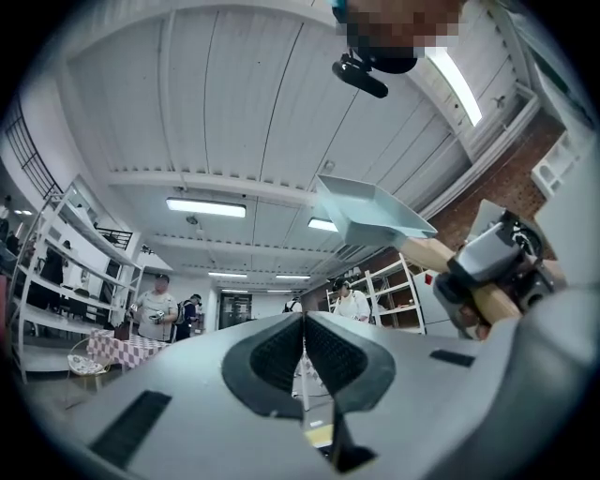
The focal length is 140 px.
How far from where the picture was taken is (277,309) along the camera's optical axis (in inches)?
200.30

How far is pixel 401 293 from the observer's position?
2.836 m

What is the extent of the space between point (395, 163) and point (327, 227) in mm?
1498

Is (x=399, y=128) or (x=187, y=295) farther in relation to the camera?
(x=187, y=295)

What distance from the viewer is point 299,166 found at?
1.799 meters

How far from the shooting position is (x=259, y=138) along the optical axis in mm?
1403

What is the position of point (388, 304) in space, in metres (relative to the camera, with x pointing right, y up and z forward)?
(2.153, -1.576, 3.042)

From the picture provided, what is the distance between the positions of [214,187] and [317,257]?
128.38 inches

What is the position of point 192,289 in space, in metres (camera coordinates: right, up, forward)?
(-4.277, -1.880, 4.563)

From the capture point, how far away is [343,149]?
1609 mm

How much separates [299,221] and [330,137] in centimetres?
170.1

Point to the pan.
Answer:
(375,214)

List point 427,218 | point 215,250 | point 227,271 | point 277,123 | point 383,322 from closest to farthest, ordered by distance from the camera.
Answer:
point 277,123
point 427,218
point 383,322
point 215,250
point 227,271

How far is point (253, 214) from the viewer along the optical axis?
2552mm

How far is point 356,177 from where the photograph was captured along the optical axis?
2009mm

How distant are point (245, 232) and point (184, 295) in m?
4.214

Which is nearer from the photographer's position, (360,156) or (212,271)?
(360,156)

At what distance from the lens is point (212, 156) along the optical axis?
4.853 feet
